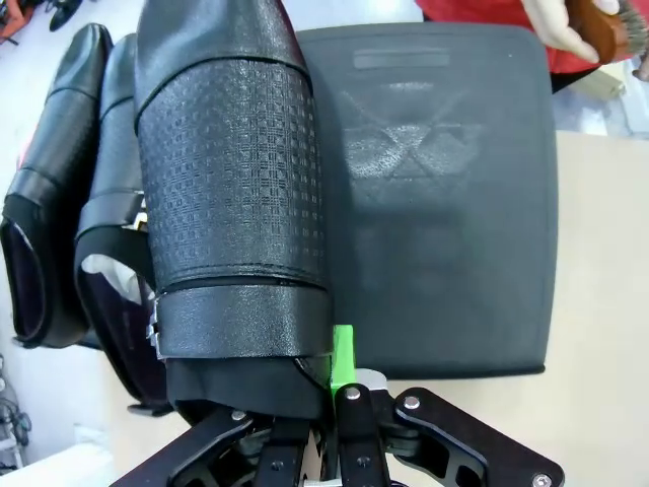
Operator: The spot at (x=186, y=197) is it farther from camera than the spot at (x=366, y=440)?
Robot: Yes.
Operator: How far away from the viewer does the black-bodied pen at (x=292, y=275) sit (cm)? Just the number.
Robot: Can't see any black-bodied pen.
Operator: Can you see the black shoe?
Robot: Yes.
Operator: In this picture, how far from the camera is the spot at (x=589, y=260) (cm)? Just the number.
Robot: 29.1
